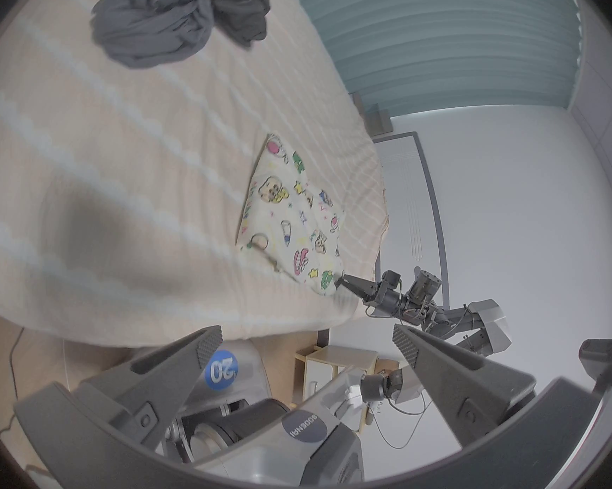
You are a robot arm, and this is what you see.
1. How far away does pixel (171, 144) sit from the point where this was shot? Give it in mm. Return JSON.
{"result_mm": 153}
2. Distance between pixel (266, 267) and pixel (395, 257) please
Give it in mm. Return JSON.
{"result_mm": 1074}
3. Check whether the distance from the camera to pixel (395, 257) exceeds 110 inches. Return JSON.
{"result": false}
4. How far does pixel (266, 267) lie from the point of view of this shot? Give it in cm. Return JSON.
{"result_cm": 27.5}
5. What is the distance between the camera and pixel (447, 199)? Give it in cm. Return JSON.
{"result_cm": 105.8}
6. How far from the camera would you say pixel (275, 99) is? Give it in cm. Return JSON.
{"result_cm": 32.0}
